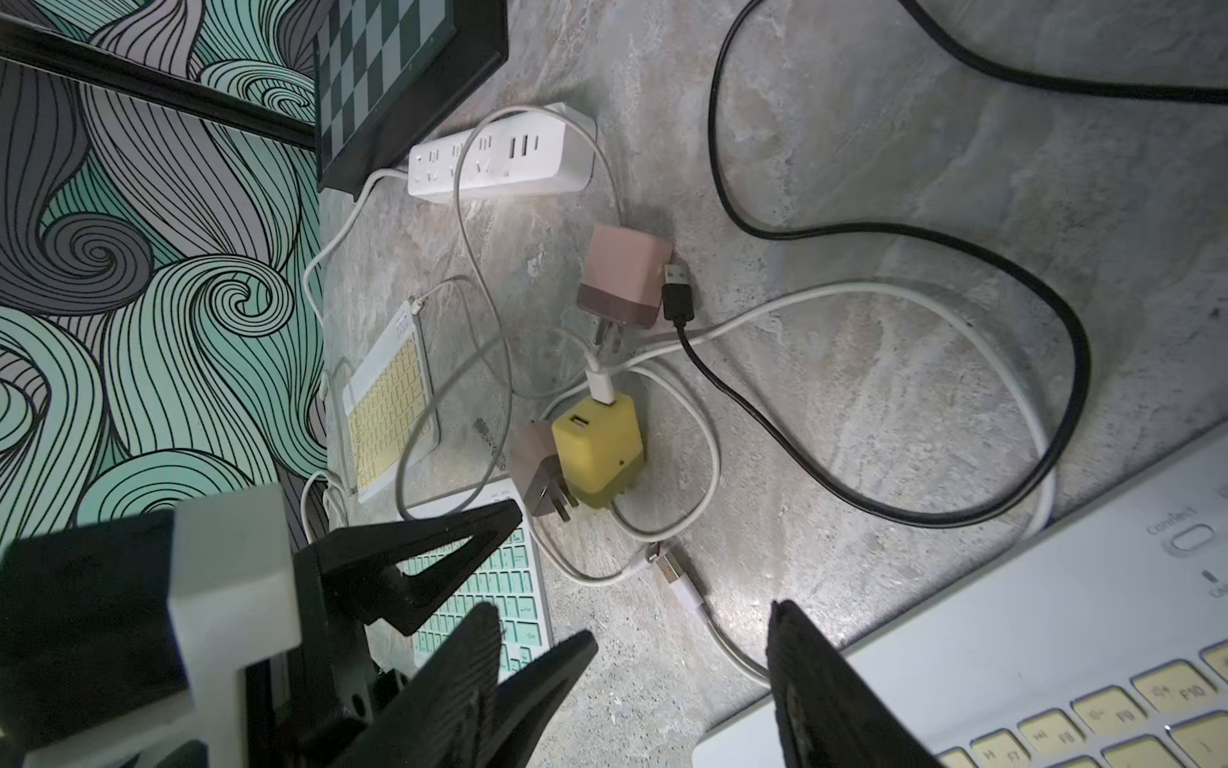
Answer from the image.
If the yellow charger plug near x=598, y=441 marks the destination, how far should the white power strip near x=531, y=155 travel left/right, up/down and forward/back as the camera sees it?
Answer: right 5 cm, down 16 cm, back 5 cm
Benchmarked against the apparently plugged yellow keyboard near x=385, y=395, is the white power strip farther or closer from the viewer's standpoint?
Answer: closer
Going by the photo, to move the yellow charger plug to where the apparently plugged yellow keyboard near x=385, y=395 is, would you go right or left?
Answer: left
Is the yellow charger plug narrow enough to be grasped by fingers that can open only to 7.9 cm? Answer yes or no.
Answer: yes
As seen in the frame, should the apparently plugged yellow keyboard near x=385, y=395 be carried up or down to reach the white power strip?
Answer: up
